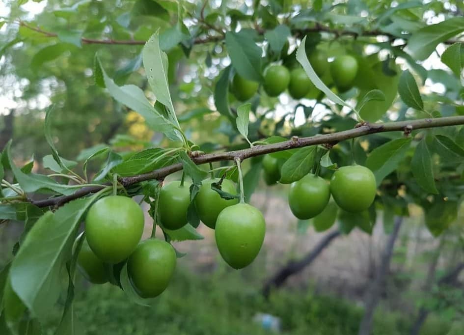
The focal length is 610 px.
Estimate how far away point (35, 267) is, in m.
0.272
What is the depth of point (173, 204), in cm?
33.3
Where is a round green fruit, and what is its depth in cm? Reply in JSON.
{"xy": [114, 228], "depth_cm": 29.1}
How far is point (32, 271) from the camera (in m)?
0.271
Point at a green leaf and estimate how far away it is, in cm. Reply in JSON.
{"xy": [46, 256], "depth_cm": 27.8}
